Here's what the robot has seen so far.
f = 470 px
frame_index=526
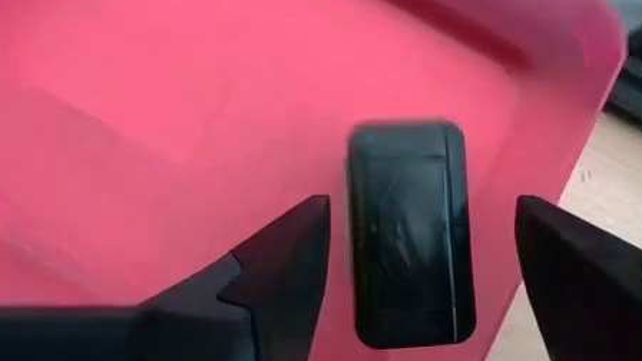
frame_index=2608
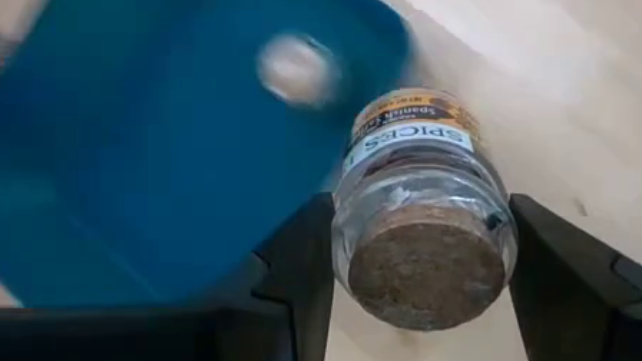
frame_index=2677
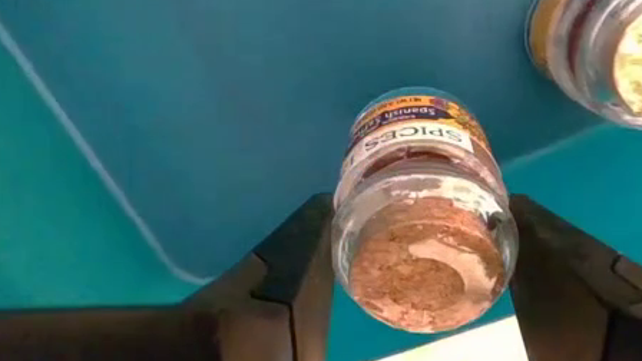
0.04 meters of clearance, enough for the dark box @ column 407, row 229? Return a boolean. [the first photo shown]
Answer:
true
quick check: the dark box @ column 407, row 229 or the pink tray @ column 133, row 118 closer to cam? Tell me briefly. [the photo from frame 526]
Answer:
the dark box
